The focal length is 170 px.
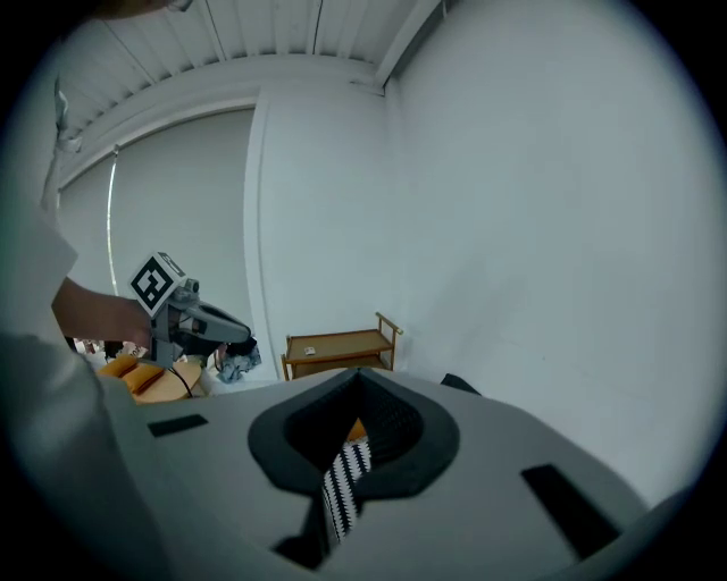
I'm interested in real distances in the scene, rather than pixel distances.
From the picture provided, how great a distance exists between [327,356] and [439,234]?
1.015 metres

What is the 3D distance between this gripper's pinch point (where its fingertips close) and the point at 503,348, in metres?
0.715

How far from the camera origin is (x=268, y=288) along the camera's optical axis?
121.5 centimetres

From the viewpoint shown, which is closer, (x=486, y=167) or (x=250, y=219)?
(x=486, y=167)

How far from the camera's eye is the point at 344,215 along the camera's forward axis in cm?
129.4

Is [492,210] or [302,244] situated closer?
[492,210]

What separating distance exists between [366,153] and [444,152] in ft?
2.554

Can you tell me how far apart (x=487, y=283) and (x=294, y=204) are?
1.330m

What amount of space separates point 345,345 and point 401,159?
59.53 inches

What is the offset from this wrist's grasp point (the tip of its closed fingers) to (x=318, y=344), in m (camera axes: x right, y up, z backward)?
(-0.331, -0.374, -1.141)

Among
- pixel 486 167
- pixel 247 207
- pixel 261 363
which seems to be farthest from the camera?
pixel 261 363

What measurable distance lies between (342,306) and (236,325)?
116.1 centimetres

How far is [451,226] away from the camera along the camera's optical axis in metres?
0.789

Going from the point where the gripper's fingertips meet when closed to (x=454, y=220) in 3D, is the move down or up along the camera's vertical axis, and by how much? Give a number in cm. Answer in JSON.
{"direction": "up", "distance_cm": 39.0}

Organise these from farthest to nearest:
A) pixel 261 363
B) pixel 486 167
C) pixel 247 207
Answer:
pixel 261 363, pixel 247 207, pixel 486 167

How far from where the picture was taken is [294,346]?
119.3 cm

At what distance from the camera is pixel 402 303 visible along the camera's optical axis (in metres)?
1.237

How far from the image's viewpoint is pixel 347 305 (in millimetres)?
1391

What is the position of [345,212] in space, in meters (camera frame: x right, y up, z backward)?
(-0.137, 0.601, -1.294)

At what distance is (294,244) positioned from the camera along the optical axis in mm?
1227

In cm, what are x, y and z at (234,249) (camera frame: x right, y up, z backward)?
(-103.4, 31.7, -117.8)

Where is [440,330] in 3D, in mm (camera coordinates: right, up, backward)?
(421, -233, -879)

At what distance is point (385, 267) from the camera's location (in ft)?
4.719

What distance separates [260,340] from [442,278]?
139.1 centimetres

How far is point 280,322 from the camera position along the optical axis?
126.7 cm

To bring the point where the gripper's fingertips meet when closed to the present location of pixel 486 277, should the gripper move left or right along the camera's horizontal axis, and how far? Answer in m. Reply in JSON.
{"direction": "right", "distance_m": 0.516}

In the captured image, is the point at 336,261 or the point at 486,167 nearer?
the point at 486,167
